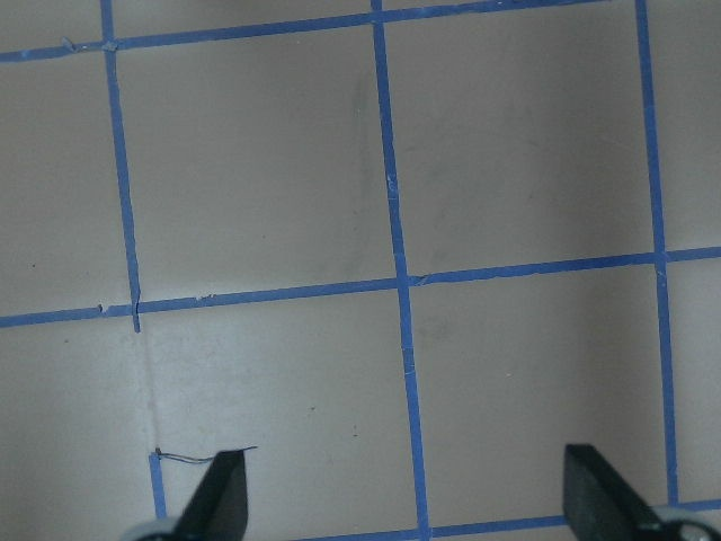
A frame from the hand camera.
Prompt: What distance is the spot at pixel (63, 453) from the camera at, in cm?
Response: 49.4cm

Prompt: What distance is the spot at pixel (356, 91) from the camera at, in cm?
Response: 47.2cm

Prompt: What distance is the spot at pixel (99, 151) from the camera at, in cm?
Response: 47.7cm

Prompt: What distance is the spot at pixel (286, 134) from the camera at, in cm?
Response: 47.5cm

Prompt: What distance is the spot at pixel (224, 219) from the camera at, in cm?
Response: 48.0cm

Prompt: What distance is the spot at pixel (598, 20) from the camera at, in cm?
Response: 46.8cm

